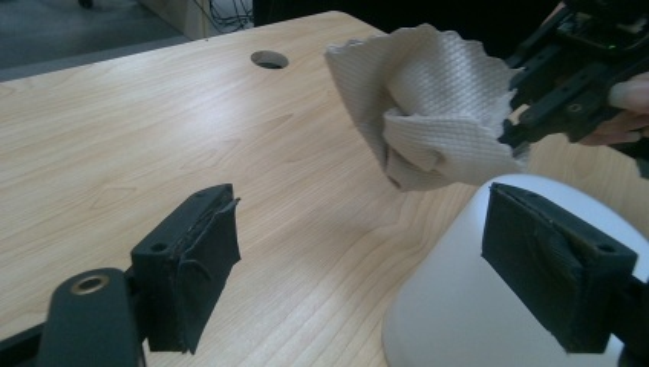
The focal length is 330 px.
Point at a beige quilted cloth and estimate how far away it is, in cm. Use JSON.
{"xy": [423, 84], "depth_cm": 19.5}
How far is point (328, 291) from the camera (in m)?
0.225
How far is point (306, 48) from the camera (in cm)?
47.1
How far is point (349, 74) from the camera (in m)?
0.208
